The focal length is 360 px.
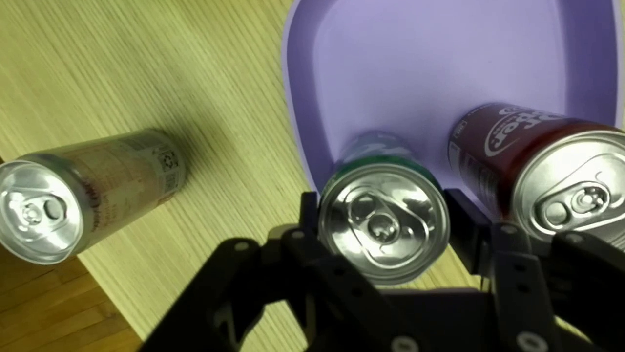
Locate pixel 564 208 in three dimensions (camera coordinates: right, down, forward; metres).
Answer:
(0.096, 0.012, 0.139)

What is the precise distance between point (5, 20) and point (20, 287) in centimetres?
134.1

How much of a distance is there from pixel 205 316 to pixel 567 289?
111 mm

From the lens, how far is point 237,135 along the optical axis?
26.2cm

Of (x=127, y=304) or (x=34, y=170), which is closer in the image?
(x=34, y=170)

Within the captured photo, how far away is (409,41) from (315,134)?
0.278 feet

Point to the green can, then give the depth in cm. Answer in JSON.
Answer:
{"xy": [384, 225], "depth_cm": 15.4}

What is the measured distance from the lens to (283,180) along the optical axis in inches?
10.47

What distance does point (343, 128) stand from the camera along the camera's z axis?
24.9cm

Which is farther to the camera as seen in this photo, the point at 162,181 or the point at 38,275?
the point at 38,275

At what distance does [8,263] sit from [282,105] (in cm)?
144.1

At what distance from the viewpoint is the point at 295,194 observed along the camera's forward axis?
267mm

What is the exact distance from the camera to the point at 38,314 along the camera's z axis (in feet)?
4.101

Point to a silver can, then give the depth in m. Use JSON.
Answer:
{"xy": [110, 188], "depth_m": 0.189}

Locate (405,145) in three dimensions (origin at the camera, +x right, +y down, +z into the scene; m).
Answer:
(0.057, -0.019, 0.224)

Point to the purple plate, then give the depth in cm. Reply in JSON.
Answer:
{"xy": [429, 63], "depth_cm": 23.1}

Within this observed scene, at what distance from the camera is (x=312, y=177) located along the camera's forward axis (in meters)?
0.234

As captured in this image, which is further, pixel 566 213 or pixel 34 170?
pixel 34 170

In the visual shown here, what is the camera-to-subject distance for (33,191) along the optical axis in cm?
16.9

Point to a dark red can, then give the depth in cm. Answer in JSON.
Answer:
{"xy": [542, 171], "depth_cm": 13.8}

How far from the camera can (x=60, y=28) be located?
26.1 centimetres
